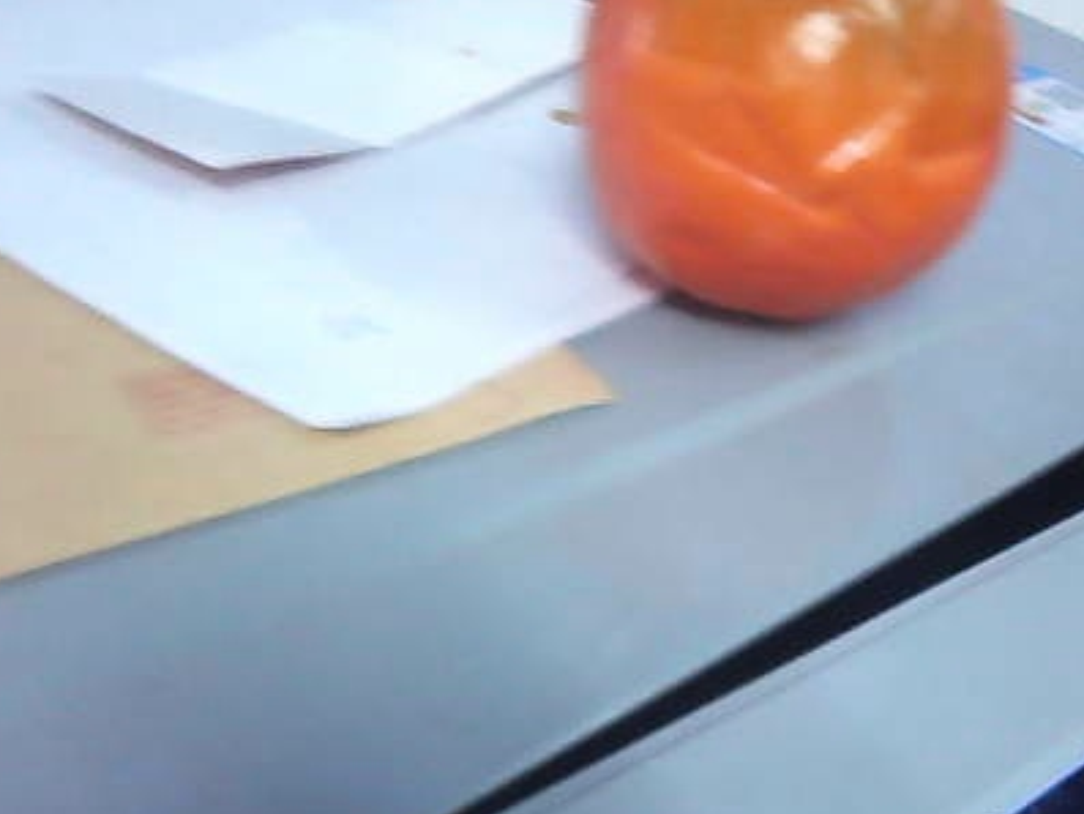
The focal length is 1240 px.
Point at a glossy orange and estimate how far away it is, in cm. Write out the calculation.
Location: (798, 61)
Opposite edges: (585, 84), (1008, 84)
Apparent size = 1008 - 585 = 423 px
Physical size: about 6.8 cm
Depth = focal length * physical size / apparent size = 1240 * 6.8 / 423 = 19.9 cm
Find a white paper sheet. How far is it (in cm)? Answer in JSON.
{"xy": [348, 288], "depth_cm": 21.1}
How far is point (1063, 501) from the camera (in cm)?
22.3
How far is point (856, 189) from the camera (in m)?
0.19
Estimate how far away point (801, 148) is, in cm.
18.9
